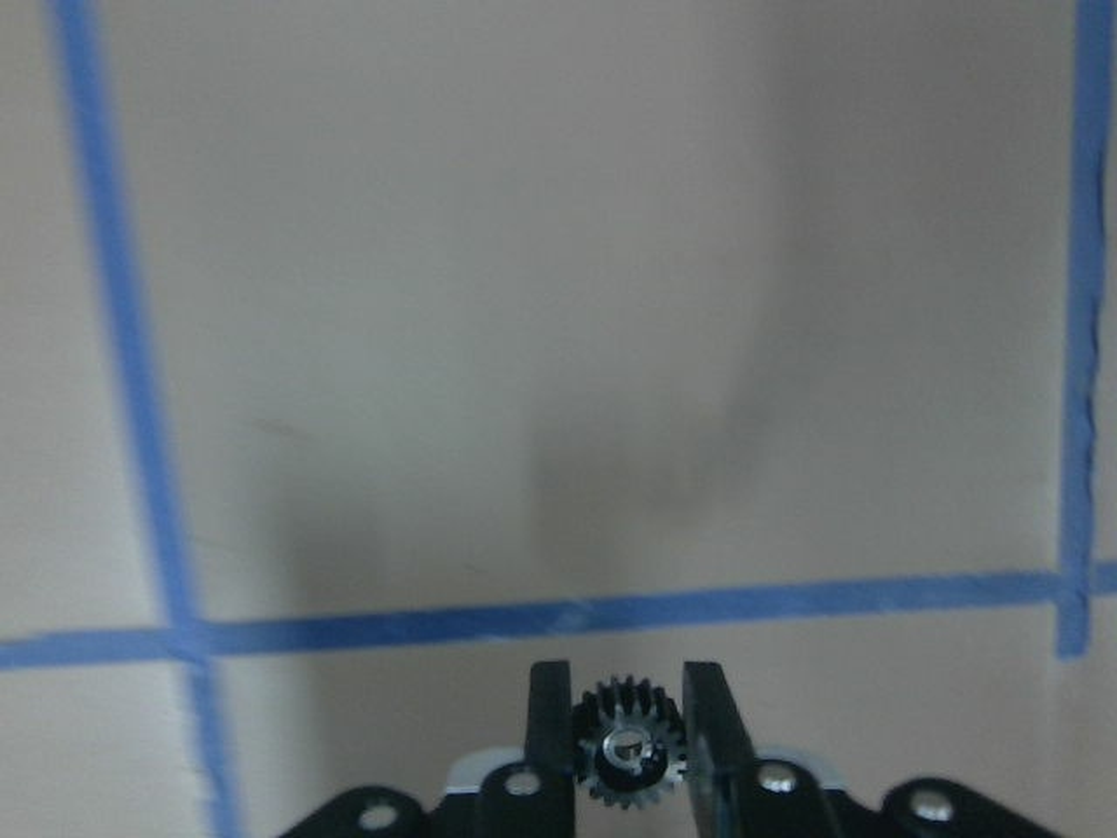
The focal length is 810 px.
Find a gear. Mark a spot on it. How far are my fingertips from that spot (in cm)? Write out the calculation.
Where the fingertips would meet: at (625, 712), depth ≈ 16.0 cm
Gear: at (630, 737), depth ≈ 15.0 cm
Ahead = object depth − fingertip depth = 15.0 − 16.0 = -1.0 cm
Right of the fingertips ≈ 0.0 cm
Down from the fingertips ≈ 0.1 cm
Distance = √(ahead² + right² + down²) = √((-1.0)² + 0.0² + 0.1²) = 1.0 cm
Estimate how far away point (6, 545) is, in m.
0.213
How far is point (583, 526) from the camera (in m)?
0.215
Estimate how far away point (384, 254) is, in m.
0.202
